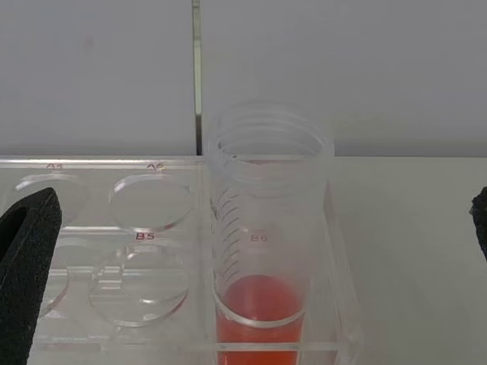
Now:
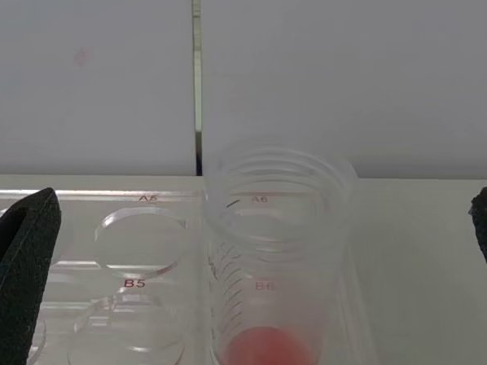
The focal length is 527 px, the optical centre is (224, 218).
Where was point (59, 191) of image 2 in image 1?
[75, 161]
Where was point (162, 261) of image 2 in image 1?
[170, 221]
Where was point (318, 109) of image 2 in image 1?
[313, 83]
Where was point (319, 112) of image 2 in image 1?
[314, 86]
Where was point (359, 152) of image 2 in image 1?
[352, 124]
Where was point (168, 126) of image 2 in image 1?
[174, 100]
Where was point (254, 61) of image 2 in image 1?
[253, 38]
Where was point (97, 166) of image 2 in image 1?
[110, 138]
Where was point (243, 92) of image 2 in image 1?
[243, 67]
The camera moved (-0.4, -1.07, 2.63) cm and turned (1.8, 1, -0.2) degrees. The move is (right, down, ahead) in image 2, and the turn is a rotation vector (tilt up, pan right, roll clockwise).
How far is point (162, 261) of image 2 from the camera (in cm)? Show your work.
Match in image 1: (170, 221)
Lens distortion: small
Without the rotation = (170, 221) rotated by (-1.8, -1, 0.2) degrees = (161, 237)
Shift in y = 237 - 261 = -24 px
Pixels from centre = 237 - 218 = 19 px
Depth = (focal length × move down - pixels from centre × move ahead) / shift = (527 × (-1.07) - 19 × 2.63) / (-24) = (-563.89 - 49.97) / (-24) = -613.86 / (-24) = 25.6 cm
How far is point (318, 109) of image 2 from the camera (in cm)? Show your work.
Match in image 1: (313, 83)
Lens distortion: small
Without the rotation = (313, 83) rotated by (-1.8, -1, 0.2) degrees = (303, 101)
Shift in x = 303 - 318 = -15 px
Pixels from centre = 303 - 224 = 79 px
Depth = (focal length × move right - pixels from centre × move ahead) / shift = (527 × (-0.4) - 79 × 2.63) / (-15) = (-210.8 - 207.77) / (-15) = -418.57 / (-15) = 27.9 cm
